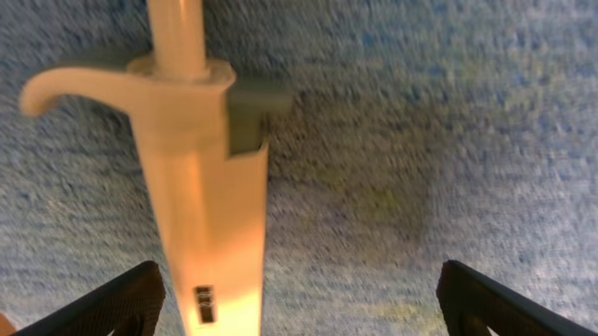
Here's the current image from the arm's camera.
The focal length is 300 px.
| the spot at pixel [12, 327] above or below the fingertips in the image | below |
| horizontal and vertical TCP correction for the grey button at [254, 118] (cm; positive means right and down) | [-1.0, -5.2] |
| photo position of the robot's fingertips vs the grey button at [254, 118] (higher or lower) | lower |
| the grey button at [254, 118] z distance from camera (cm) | 7.8 |
